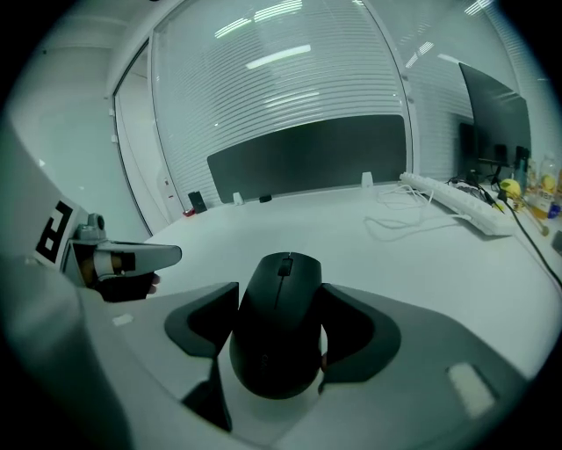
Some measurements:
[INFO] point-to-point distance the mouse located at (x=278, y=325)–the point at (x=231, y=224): 14.4 inches.
